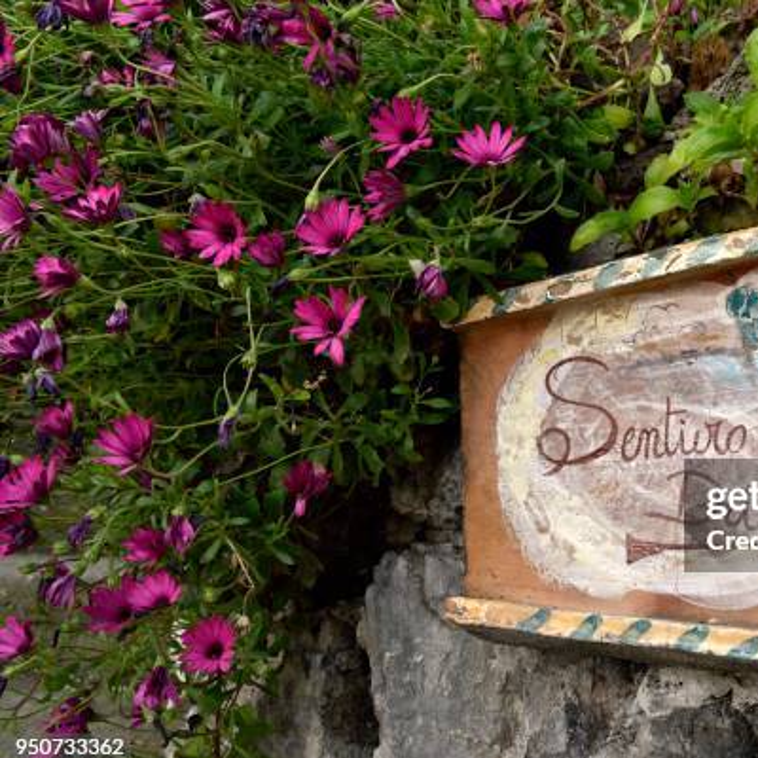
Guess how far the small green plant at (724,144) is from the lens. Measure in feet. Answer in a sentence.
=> The distance between the lens and the small green plant at (724,144) is 4 feet.
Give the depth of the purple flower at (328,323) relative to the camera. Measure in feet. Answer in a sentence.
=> Looking through the camera, the purple flower at (328,323) is about 4 feet away.
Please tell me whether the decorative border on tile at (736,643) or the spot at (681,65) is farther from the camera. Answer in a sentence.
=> Between the decorative border on tile at (736,643) and the spot at (681,65), the object deeper in the scene is the spot at (681,65).
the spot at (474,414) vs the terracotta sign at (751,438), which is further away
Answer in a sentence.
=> Ranking the spot at (474,414) and the terracotta sign at (751,438) by depth, the farther comes out as the spot at (474,414).
